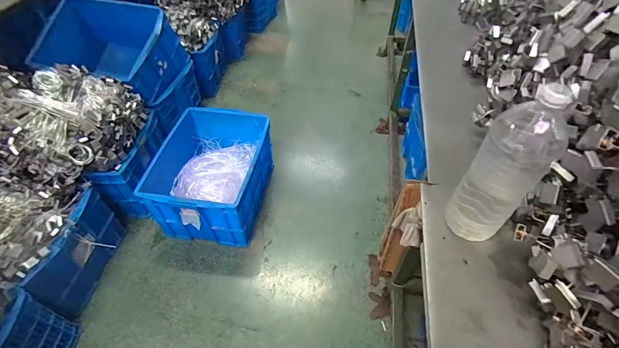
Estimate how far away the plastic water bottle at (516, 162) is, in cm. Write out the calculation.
Endpoints: (569, 88), (450, 229)
Physical size ≈ 30.8 cm
Size in the image = √((569 − 450)² + (229 − 88)²) = 185 px
Focal length ≈ 320 px
Depth = focal length × physical size / size in the image = 320 × 30.8 / 185 = 53.3 cm
